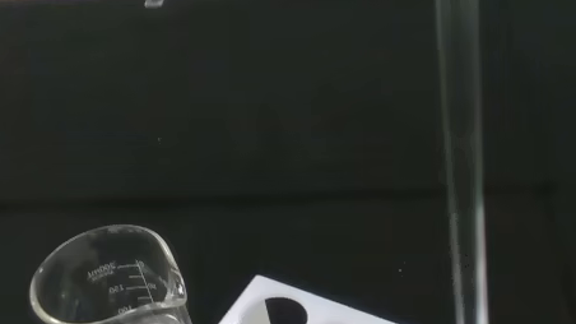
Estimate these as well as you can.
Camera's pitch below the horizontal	39°
